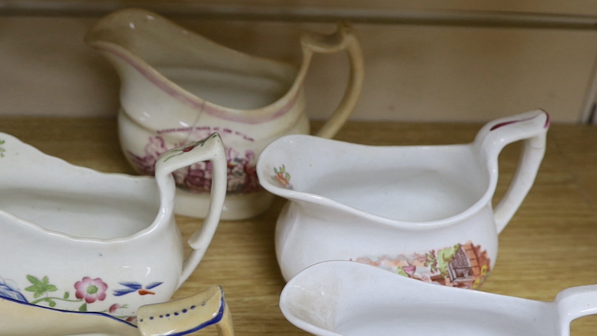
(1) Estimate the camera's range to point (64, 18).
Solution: 81.7 cm
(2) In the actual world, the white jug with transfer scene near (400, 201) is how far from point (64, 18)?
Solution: 20.9 cm
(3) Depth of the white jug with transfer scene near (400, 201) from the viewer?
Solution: 74.2 cm
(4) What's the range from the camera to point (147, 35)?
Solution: 78.8 cm
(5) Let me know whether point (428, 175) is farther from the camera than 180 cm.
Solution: no
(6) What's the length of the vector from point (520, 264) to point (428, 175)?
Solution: 6.7 cm
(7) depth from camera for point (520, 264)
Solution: 75.6 cm
